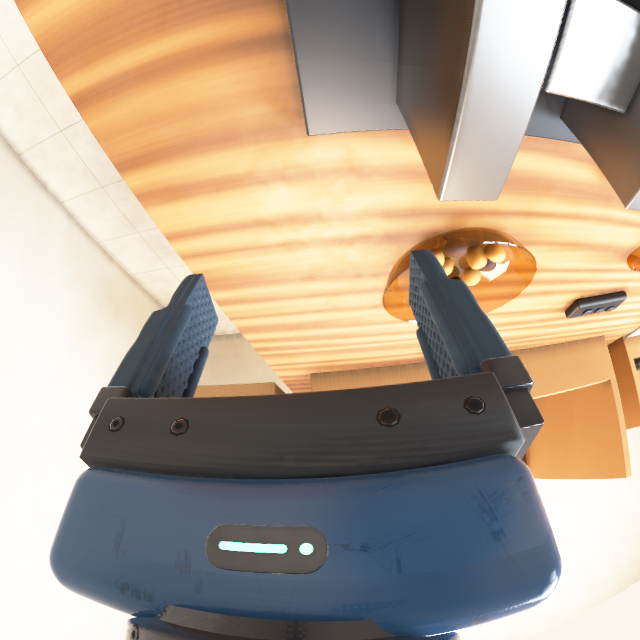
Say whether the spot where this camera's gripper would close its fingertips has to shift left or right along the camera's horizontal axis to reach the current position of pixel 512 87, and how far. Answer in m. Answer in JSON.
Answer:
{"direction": "right", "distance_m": 0.067}

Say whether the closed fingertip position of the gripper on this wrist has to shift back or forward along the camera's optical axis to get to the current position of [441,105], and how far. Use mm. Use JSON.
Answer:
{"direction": "back", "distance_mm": 54}

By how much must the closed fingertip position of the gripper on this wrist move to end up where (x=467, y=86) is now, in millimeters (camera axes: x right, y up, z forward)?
(51, 57, -75)

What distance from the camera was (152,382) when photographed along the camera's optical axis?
9.2 cm

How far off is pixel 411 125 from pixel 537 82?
7.8cm

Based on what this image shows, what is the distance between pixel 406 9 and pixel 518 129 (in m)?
0.080

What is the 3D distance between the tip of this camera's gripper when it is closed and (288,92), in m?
0.132

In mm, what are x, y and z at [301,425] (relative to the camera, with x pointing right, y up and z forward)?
(-4, -20, 62)

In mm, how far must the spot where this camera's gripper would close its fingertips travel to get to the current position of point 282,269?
222

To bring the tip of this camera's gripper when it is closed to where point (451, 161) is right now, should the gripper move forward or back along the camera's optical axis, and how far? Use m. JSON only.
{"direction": "back", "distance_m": 0.046}

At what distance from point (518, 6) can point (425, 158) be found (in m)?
0.085

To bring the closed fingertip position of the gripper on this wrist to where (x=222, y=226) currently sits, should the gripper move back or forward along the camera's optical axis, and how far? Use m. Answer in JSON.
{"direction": "forward", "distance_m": 0.140}

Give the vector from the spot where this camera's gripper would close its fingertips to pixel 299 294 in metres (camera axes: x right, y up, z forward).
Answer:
(-0.020, 0.017, 0.270)

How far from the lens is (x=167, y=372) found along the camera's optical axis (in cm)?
10.7

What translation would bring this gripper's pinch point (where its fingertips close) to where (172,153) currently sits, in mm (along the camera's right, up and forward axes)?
(-104, 108, 56)

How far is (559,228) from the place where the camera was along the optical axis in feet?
0.997

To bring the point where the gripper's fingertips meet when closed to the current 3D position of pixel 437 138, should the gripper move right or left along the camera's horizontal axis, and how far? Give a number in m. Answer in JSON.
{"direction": "right", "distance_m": 0.052}

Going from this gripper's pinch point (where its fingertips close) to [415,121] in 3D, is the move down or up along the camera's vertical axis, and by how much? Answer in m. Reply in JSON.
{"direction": "up", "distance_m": 0.080}

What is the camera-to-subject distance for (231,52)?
145 millimetres

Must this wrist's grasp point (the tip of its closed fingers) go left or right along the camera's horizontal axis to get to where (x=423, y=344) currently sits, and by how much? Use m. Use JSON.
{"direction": "right", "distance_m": 0.046}
